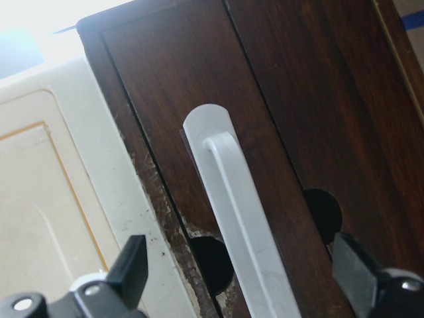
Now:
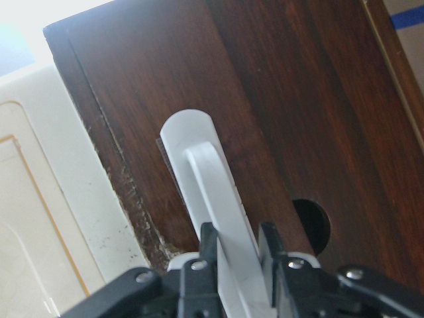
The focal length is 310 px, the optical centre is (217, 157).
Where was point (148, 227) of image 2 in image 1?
[168, 211]
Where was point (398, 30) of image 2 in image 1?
[408, 31]
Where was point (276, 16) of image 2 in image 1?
[293, 15]
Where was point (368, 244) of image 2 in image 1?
[378, 234]
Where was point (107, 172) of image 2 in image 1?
[132, 158]
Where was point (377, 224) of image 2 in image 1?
[388, 215]
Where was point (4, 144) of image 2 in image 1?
[35, 129]
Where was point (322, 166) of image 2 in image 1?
[334, 158]
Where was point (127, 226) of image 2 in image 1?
[148, 210]
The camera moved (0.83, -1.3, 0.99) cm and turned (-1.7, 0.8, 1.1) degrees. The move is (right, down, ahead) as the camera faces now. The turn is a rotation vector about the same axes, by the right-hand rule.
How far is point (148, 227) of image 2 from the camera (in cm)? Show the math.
Match in image 1: (168, 211)
Lens distortion: small
With the camera's turn undone = (168, 211) rotated by (1.7, -0.8, -1.1) degrees = (165, 203)
Parallax in y = 203 - 227 = -24 px
Pixels from centre = 203 - 157 = 46 px
Depth = (focal length × move down - pixels from centre × move ahead) / parallax = (310 × (-1.3) - 46 × 0.99) / (-24) = (-403 - 45.54) / (-24) = -448.54 / (-24) = 18.7 cm
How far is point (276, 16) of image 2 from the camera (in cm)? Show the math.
Match in image 1: (293, 15)
Lens distortion: small
With the camera's turn undone = (293, 15) rotated by (1.7, -0.8, -1.1) degrees = (287, 3)
Parallax in y = 3 - 16 = -13 px
Pixels from centre = 3 - 157 = -154 px
Depth = (focal length × move down - pixels from centre × move ahead) / parallax = (310 × (-1.3) - (-154) × 0.99) / (-13) = (-403 - (-152.46)) / (-13) = -250.54 / (-13) = 19.3 cm
